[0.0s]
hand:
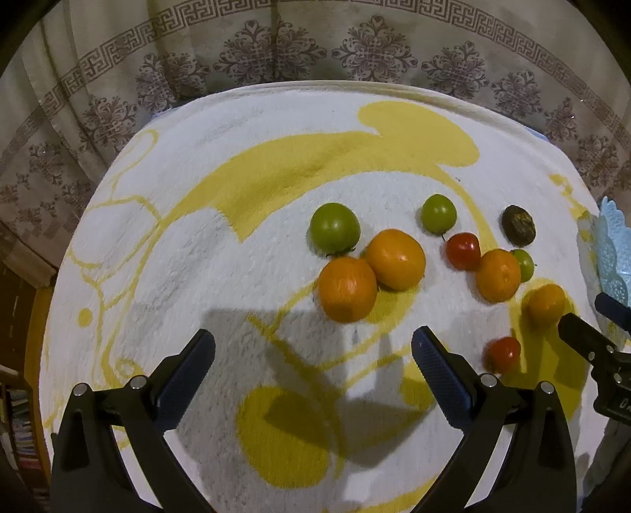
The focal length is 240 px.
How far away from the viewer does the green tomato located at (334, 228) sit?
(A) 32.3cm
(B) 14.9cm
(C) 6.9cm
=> (B)
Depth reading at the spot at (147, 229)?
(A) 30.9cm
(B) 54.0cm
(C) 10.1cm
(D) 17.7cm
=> (D)
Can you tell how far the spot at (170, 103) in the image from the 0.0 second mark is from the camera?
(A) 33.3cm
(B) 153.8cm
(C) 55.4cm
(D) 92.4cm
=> (A)
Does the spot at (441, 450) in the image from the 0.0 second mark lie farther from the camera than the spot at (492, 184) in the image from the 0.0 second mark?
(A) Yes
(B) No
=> (B)
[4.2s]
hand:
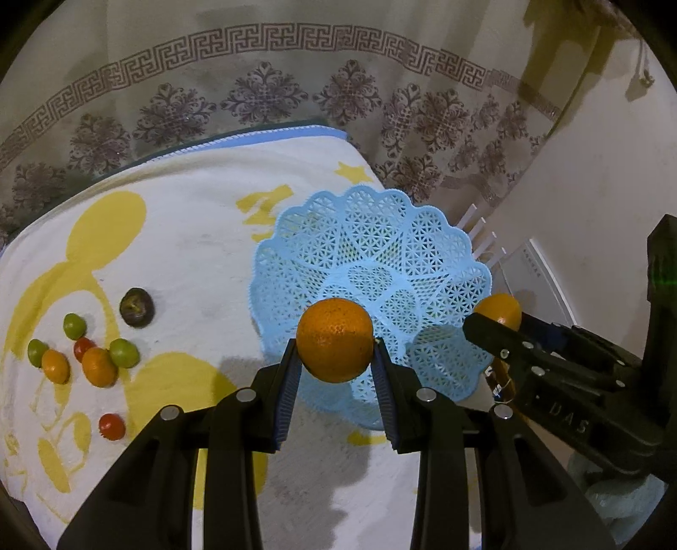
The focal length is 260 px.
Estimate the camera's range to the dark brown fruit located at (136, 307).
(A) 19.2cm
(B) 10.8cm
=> (A)
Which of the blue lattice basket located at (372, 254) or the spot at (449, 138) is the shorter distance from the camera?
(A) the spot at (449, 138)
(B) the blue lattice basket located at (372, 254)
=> (B)
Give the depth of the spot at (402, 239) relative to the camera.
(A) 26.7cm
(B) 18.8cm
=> (A)
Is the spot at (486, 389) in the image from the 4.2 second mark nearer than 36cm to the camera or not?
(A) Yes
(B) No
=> (A)
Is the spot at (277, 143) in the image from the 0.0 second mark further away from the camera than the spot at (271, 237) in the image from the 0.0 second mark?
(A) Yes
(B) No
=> (A)
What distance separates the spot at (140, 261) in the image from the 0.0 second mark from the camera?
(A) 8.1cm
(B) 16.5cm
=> (B)
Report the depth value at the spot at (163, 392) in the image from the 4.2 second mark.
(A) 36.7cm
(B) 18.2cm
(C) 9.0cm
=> (B)
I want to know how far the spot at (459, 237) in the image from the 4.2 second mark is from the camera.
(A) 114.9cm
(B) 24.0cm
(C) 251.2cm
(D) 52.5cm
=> (B)
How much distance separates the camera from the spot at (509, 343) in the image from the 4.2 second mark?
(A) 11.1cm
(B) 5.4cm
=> (A)
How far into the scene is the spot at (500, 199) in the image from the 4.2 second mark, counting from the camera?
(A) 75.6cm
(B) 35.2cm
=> (A)
